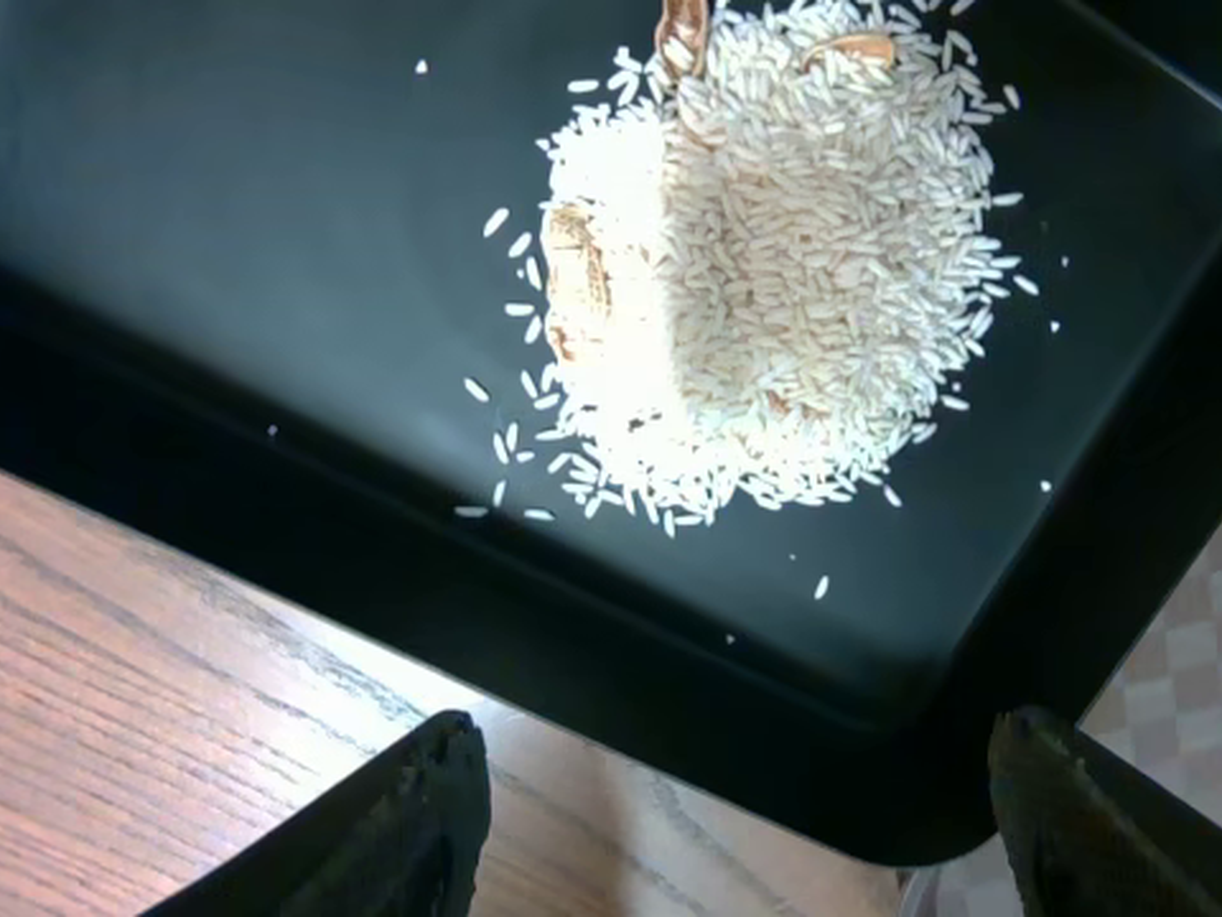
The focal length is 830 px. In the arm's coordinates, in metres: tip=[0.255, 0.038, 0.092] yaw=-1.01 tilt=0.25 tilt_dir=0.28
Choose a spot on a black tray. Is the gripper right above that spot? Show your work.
Black tray: pixel (136, 334)
Going straight down, the gripper lands at: (700, 513)
Offset right in the picture: about -0.122 m
Offset up in the picture: about 0.041 m
Picture right, in the arm's axes = (cos(yaw), sin(yaw)) = (cos(-1.01), sin(-1.01)) = (0.532, -0.847)
Picture up, in the arm's axes = (-sin(yaw), cos(yaw)) = (0.847, 0.532)
Move = offset right * picture right + offset up * picture up = -0.122 * (0.532, -0.847) + 0.041 * (0.847, 0.532) = (-0.030, 0.125) m
Goal = tip + move = (0.255, 0.038) + (-0.030, 0.125) = (0.225, 0.163) m
Distance to move = sqrt((-0.030)^2 + 0.125^2) = 0.129 m
Lined up (within 0.02 m)? 0.129 >= 0.02, so no
